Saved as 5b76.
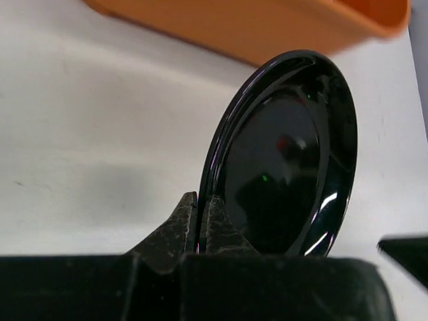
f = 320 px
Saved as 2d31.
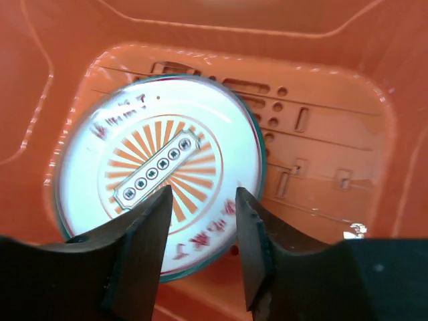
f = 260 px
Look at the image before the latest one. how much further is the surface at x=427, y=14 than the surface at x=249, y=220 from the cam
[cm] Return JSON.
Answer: {"value_cm": 58.0}
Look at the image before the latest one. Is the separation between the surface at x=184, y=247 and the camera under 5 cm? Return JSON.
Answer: {"value": false}
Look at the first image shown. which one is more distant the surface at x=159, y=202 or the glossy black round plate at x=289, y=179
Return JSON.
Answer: {"value": "surface at x=159, y=202"}
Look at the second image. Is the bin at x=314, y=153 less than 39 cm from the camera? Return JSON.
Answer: {"value": true}
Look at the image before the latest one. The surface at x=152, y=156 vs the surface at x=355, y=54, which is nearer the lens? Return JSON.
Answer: {"value": "surface at x=152, y=156"}
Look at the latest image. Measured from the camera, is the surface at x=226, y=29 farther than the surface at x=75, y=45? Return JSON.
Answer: {"value": false}
